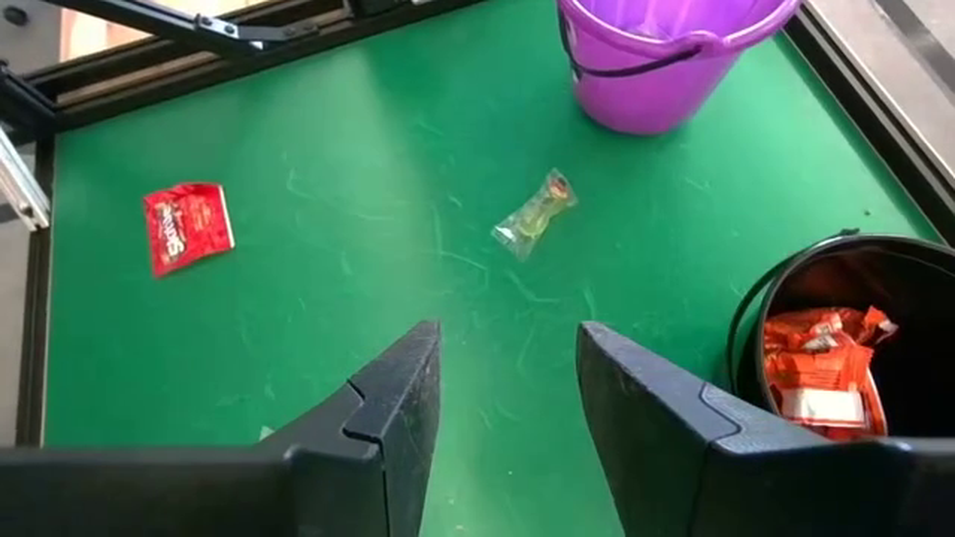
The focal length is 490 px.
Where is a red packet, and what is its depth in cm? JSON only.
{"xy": [187, 215], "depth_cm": 43.6}
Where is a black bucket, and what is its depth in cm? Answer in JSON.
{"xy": [857, 270], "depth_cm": 28.4}
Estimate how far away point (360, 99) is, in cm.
47.6
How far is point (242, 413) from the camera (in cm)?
37.2
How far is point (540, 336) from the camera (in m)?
0.37
